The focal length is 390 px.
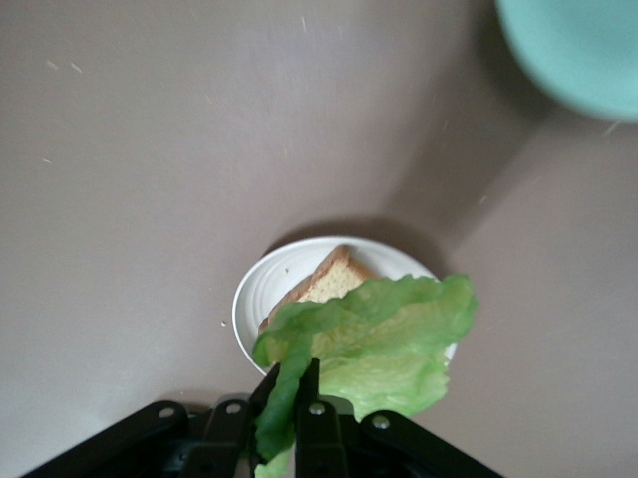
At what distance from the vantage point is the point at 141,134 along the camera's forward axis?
30.1 centimetres

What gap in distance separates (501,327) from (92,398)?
0.512m

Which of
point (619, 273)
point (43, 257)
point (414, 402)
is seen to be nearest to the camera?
point (414, 402)

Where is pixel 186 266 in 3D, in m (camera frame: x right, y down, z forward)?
(-0.127, 0.024, 0.363)

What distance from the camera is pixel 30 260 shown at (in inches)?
15.40

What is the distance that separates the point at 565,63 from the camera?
21.7 centimetres

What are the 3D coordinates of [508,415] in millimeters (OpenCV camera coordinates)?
(197, 185, 403)

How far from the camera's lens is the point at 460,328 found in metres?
0.157

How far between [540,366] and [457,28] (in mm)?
308

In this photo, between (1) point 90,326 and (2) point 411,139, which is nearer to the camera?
(2) point 411,139

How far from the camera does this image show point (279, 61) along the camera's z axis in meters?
0.258

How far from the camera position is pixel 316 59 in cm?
25.4

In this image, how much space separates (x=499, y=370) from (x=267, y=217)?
0.267 m

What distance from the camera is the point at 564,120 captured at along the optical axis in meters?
0.249

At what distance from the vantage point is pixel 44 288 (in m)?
0.409

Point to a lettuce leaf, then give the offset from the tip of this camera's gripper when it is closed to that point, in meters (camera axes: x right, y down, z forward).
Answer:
(374, 340), offset (0.032, -0.019, -0.007)

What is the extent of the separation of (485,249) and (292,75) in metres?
0.198

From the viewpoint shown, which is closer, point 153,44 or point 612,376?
point 153,44
